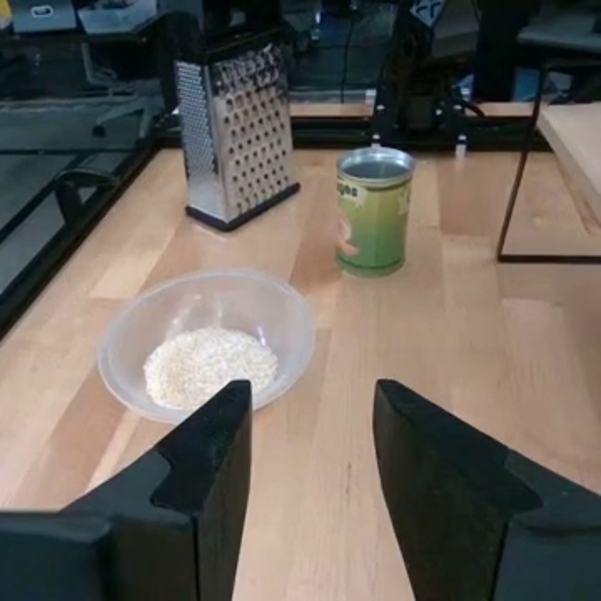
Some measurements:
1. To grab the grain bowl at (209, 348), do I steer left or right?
Left
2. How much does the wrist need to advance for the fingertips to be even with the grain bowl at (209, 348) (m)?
About 0.30 metres
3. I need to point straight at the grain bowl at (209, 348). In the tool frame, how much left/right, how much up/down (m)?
0.05 metres left; 0.12 metres down
